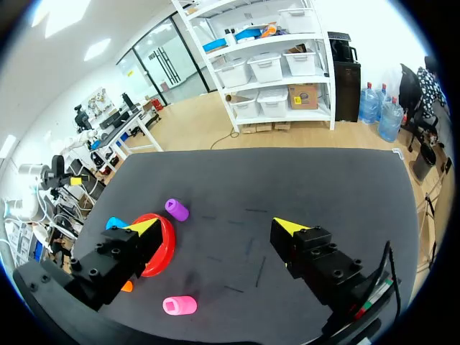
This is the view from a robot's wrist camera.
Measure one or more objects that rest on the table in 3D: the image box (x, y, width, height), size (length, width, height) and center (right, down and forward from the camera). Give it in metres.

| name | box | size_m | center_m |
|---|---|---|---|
| purple cylinder | [165, 198, 24, 23] | [0.033, 0.032, 0.053] | [-0.118, 0.091, 0.329] |

